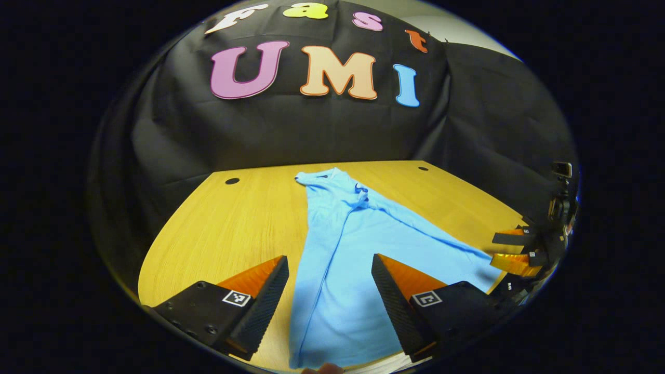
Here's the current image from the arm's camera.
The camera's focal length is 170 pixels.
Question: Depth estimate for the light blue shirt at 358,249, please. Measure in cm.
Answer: I'd say 25.5 centimeters.

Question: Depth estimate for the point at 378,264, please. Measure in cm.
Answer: I'd say 12.6 centimeters.

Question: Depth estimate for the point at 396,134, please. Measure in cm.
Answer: I'd say 71.4 centimeters.

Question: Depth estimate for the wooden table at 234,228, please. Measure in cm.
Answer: I'd say 29.2 centimeters.

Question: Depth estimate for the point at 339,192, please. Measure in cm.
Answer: I'd say 39.0 centimeters.

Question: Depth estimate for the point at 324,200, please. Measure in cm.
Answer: I'd say 38.6 centimeters.

